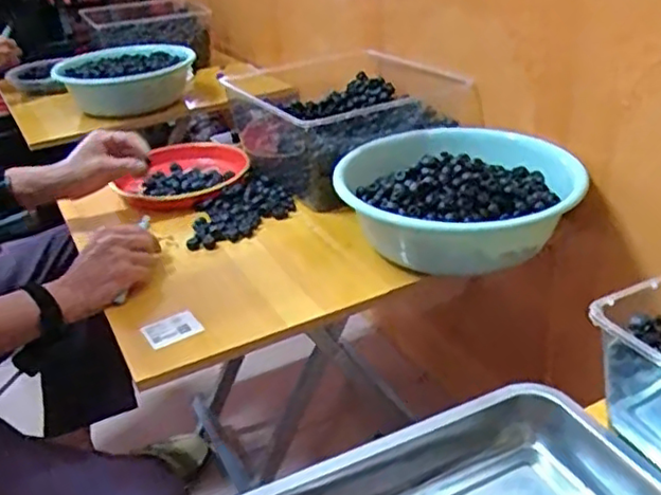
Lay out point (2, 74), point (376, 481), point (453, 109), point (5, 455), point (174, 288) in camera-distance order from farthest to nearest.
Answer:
point (2, 74)
point (453, 109)
point (174, 288)
point (5, 455)
point (376, 481)

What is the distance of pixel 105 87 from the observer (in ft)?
4.914

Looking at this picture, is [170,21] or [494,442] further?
[170,21]

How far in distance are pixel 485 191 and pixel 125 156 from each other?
520mm

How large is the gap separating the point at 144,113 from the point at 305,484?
1.261m

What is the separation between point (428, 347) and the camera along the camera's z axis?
5.427 feet

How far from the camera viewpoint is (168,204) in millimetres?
1042

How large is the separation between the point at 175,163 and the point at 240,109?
0.149 meters

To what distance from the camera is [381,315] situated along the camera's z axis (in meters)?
1.613

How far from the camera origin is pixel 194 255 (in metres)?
0.937

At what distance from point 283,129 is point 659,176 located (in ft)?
1.853

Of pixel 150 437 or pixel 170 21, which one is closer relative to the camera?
pixel 150 437

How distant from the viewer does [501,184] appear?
875mm

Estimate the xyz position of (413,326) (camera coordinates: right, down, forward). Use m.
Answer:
(0.197, 0.186, 1.628)

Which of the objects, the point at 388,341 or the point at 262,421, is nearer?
the point at 262,421

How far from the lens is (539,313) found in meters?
1.603

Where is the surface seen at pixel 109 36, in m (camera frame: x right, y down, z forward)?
(-0.653, -0.625, 2.039)

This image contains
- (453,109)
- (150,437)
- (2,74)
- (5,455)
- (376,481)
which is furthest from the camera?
(2,74)

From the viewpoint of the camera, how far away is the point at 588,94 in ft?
2.889

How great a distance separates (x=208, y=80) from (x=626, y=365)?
152.9 cm

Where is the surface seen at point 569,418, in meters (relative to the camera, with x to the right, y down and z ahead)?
(0.194, 0.139, 0.560)

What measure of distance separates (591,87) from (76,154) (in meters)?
0.709

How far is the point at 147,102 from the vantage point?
155.8cm
